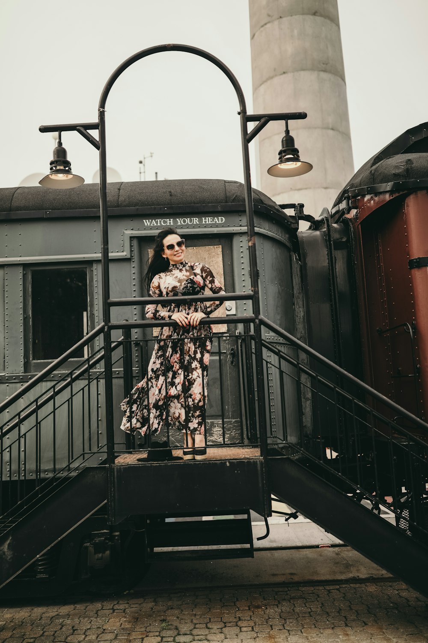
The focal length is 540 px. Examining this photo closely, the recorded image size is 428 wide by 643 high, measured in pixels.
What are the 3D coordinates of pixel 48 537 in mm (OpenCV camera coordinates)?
(-1187, 1543, 3859)

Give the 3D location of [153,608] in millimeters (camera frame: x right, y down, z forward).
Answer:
(-515, 2456, 4613)

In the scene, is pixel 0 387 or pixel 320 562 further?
pixel 320 562

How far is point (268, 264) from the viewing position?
207 inches

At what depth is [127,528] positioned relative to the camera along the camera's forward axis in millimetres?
4859

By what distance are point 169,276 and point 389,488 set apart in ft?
10.4

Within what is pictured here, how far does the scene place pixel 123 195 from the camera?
16.8ft

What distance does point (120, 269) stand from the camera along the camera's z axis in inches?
199

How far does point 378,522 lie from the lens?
3.85 metres

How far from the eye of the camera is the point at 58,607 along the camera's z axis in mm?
4730

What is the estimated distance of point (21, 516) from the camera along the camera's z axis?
189 inches

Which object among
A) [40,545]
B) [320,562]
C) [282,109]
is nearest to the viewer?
[40,545]

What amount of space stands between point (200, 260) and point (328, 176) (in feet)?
39.4

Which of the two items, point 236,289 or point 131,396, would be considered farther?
point 236,289

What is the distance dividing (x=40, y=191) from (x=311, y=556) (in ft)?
15.9

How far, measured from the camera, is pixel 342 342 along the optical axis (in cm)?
568

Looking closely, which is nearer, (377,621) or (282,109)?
(377,621)

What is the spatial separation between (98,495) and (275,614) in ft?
5.99

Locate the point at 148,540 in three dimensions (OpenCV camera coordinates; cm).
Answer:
(-59, 195, 482)

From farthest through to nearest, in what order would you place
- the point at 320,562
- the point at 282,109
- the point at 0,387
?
1. the point at 282,109
2. the point at 320,562
3. the point at 0,387

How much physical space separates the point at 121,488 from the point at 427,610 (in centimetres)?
270

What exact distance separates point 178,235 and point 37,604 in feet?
11.4

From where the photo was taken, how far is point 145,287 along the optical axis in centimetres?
496
